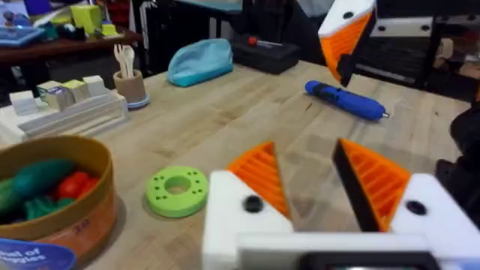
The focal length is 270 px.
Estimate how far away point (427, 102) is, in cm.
74.2
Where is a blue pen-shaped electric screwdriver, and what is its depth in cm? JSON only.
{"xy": [345, 100], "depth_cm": 64.8}
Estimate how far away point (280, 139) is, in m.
0.542
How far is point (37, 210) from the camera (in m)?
0.275
